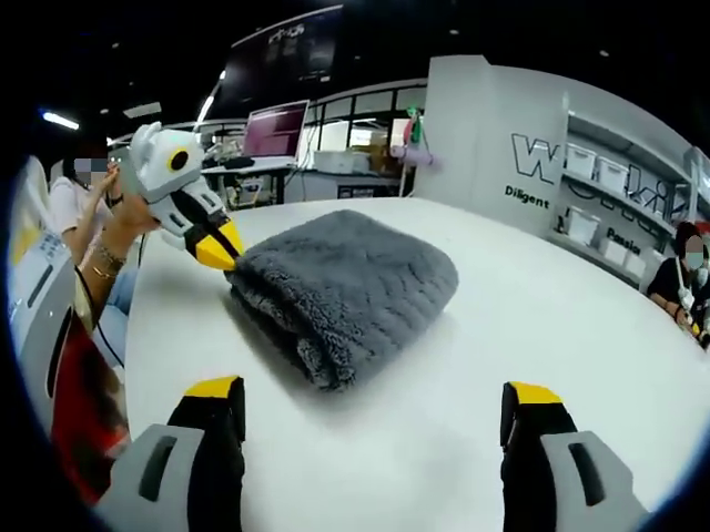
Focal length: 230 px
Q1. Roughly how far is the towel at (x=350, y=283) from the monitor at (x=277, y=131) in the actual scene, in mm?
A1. 842mm

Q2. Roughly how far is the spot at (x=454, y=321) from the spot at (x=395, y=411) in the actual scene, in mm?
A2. 132mm

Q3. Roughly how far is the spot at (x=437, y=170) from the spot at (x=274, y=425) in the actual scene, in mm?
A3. 2871mm

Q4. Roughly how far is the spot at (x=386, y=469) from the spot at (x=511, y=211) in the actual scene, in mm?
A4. 2757mm

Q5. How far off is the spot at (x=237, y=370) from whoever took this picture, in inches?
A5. 5.9in

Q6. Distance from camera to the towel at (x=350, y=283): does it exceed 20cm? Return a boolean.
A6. False

